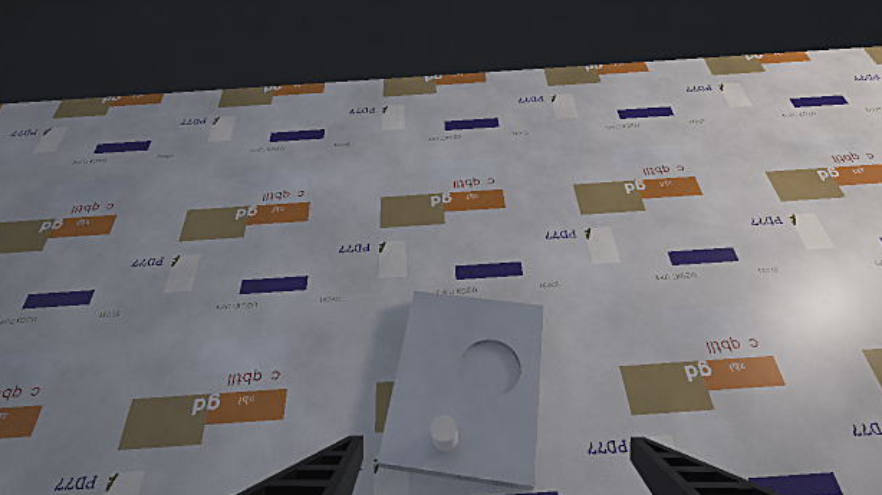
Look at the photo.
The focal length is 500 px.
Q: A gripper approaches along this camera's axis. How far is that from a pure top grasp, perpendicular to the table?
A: 35 deg.
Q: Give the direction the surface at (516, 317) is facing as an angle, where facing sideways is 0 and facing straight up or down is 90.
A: 90 deg.
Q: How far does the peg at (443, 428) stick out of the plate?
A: 0.8 in.
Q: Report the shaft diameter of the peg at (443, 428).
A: 0.5 in.
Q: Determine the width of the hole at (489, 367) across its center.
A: 1.4 in.
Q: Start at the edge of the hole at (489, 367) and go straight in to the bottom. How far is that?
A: 0.2 in.
